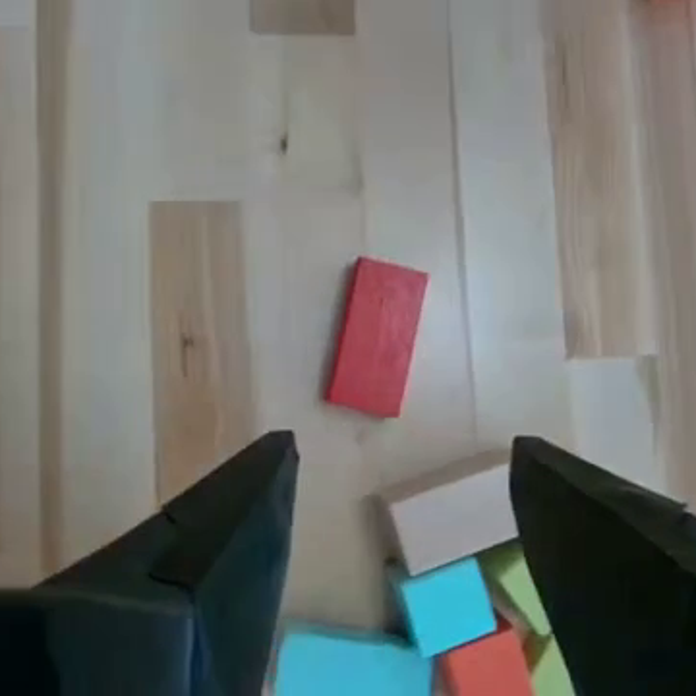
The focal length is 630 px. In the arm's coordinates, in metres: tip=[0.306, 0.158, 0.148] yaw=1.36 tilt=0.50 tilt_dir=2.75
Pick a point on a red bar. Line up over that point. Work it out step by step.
Red bar: pixel (377, 333)
Where the gripper would land: (337, 446)
Error right in the picture ~ 0.015 m
Error up in the picture ~ 0.045 m
Picture right, in the arm's axes = (cos(yaw), sin(yaw)) = (cos(1.36), sin(1.36)) = (0.209, 0.978)
Picture up, in the arm's axes = (-sin(yaw), cos(yaw)) = (-0.978, 0.209)
Move = error right * picture right + error up * picture up = 0.015 * (0.209, 0.978) + 0.045 * (-0.978, 0.209) = (-0.041, 0.024) m
Goal = tip + move = (0.306, 0.158) + (-0.041, 0.024) = (0.265, 0.182) m
Length of the move = sqrt((-0.041)**2 + 0.024**2) = 0.048 m
Already lined up (within 0.02 m)? 0.048 >= 0.02, so no
